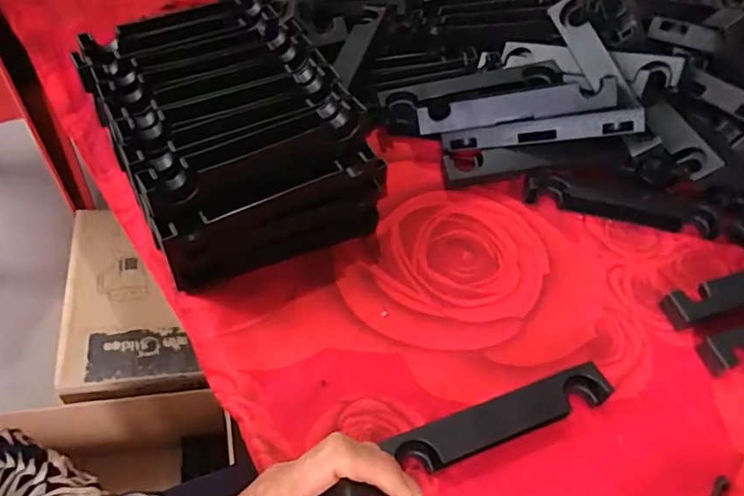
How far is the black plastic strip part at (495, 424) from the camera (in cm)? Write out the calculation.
Opposite edges: (396, 460), (606, 379)
True span ≈ 17.1 cm
Span in the image = √((606 − 396)² + (460 − 379)²) = 225 px
Focal length ≈ 560 px
Distance from the camera = focal length × true span / span in the image = 560 × 17.1 / 225 = 42.6 cm
